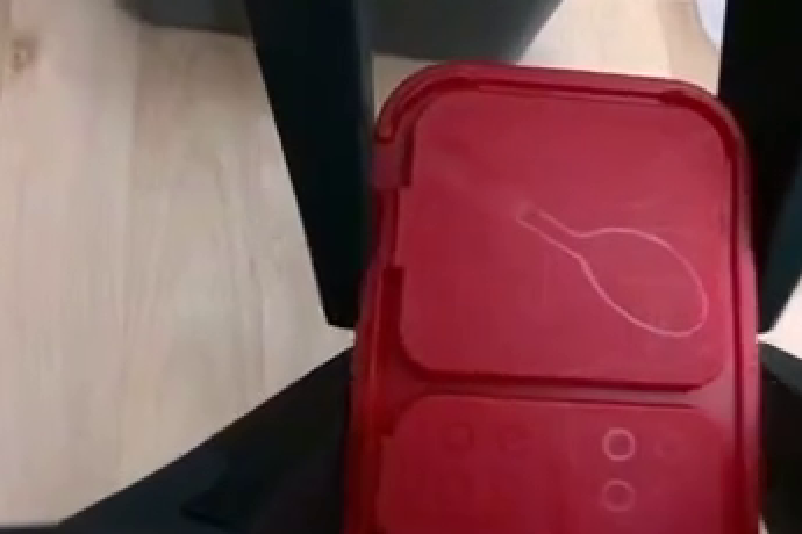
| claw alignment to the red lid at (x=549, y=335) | 3 millimeters left and 17 millimeters up |
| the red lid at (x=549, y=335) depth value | 84 millimeters |
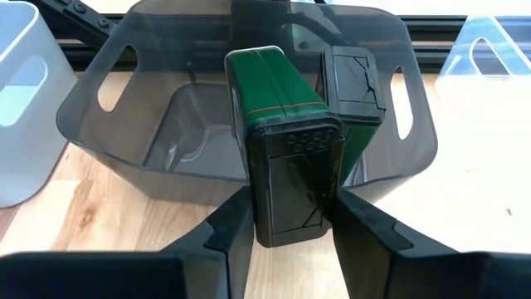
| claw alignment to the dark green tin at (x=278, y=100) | 7 millimeters left and 41 millimeters up |
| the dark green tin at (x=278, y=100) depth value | 85 millimeters |
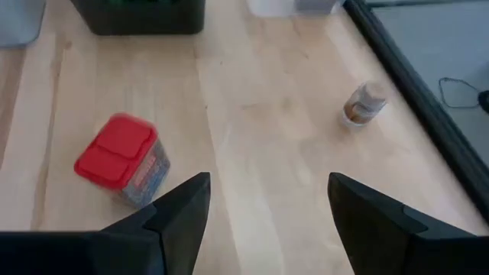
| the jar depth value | 309 millimeters |
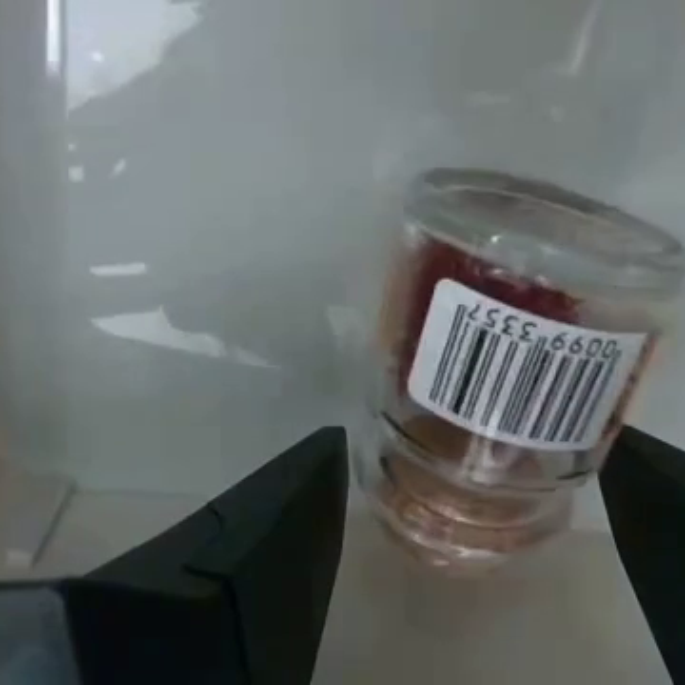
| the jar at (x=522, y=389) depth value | 86 millimeters |
